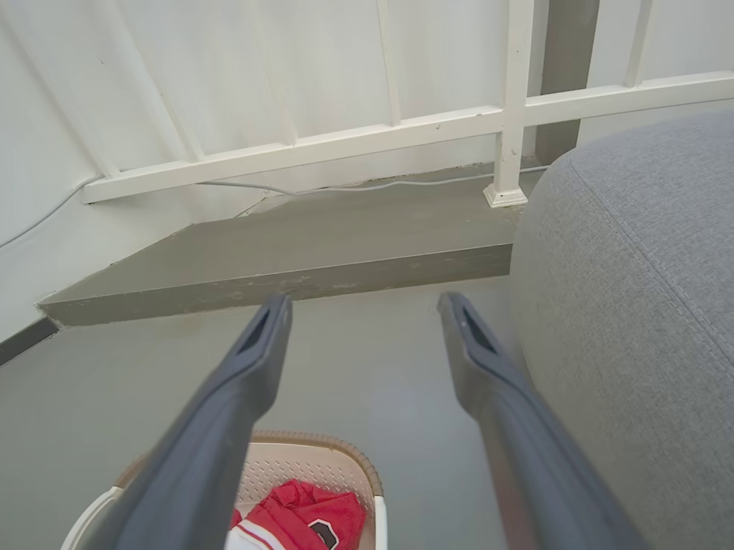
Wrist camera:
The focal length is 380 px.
Operator: Any idea how far the point at (676, 245) is from the basket seen at (306, 467)?
Robot: approx. 38.8 cm
Operator: What distance is there between the point at (713, 529) and the point at (431, 177)?
Robot: approx. 79.2 cm
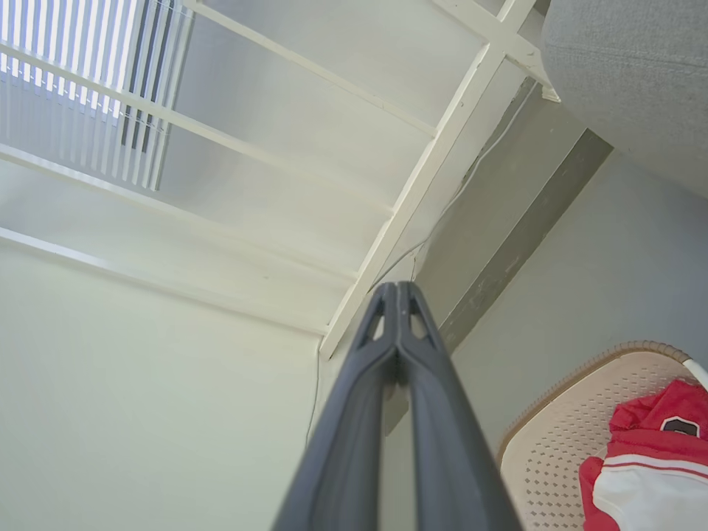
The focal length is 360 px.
Operator: Any idea how far the basket seen at (562, 435) is from the point at (332, 116)?
Robot: approx. 83.7 cm
Operator: What distance is there between the point at (524, 192) and the point at (577, 355)?
Robot: approx. 31.6 cm
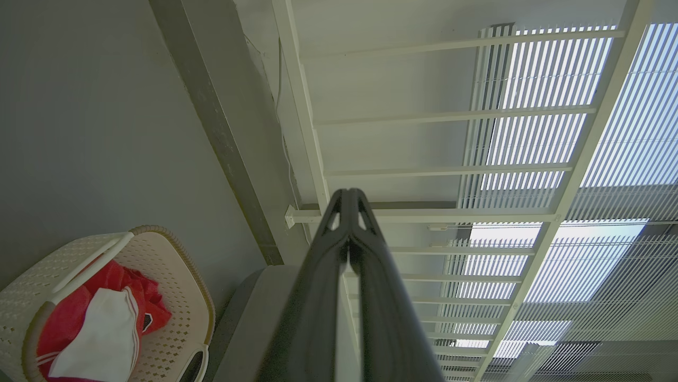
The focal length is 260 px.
Operator: Any idea how far the point at (580, 231) is from the basket seen at (175, 276)?
Robot: approx. 149.7 cm
Operator: What distance is there between the point at (163, 225) and the point at (158, 132)?
Robot: approx. 20.0 cm
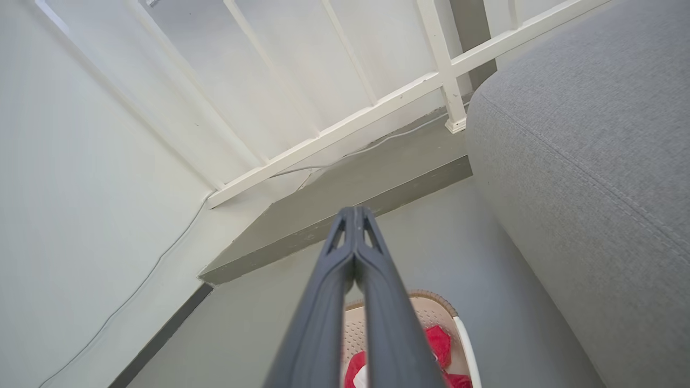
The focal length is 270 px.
Operator: Any idea how far the point at (360, 158) is from the point at (142, 203)?
Robot: approx. 71.6 cm
Operator: What distance is there between the point at (563, 364) and the basket seen at (430, 304)?
Robot: approx. 19.7 cm
